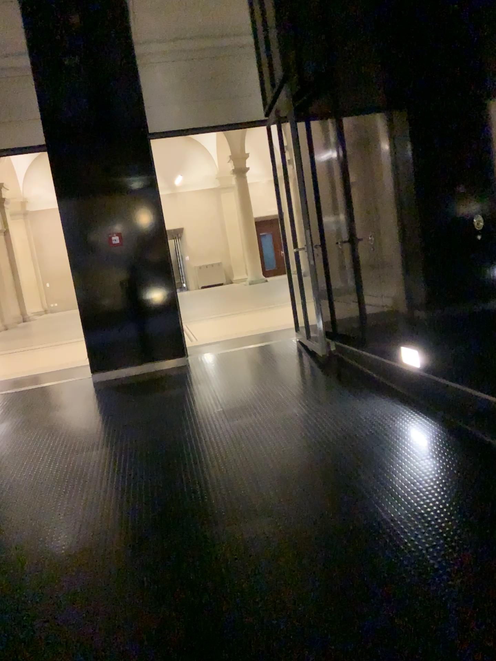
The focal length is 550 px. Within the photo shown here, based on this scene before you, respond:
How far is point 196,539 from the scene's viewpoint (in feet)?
8.50

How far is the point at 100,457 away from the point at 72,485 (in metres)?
0.38

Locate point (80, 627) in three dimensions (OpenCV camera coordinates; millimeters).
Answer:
(-640, 1169, 2111)

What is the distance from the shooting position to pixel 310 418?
3809mm

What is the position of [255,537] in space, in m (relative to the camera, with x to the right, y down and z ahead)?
(0.04, 1.00, 2.56)

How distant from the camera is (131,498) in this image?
3.11m

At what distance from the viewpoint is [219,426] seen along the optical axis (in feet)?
12.8

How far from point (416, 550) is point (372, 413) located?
5.11 feet

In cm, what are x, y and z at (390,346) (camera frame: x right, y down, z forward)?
(106, 17, 407)

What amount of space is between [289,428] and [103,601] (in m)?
1.74

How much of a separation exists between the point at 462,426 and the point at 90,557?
2327mm

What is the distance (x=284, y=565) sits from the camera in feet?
7.55

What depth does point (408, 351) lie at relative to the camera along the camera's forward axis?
13.0 feet

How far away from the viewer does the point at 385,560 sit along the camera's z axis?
2236 mm

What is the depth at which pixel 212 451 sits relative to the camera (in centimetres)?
354

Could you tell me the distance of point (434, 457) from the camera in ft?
10.3
